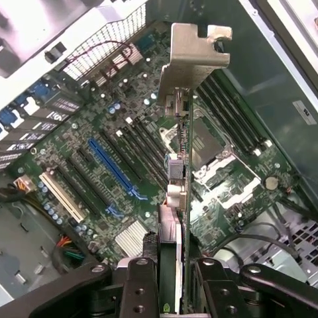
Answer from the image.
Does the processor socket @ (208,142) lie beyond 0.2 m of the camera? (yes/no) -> Yes.
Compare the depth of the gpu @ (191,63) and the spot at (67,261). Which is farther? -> That would be the spot at (67,261).
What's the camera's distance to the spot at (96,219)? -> About 37.9 cm from the camera.
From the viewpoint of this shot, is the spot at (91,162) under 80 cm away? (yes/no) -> Yes.
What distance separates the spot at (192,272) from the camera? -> 11.0 cm, roughly.
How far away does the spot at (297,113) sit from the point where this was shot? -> Approximately 27.3 cm.
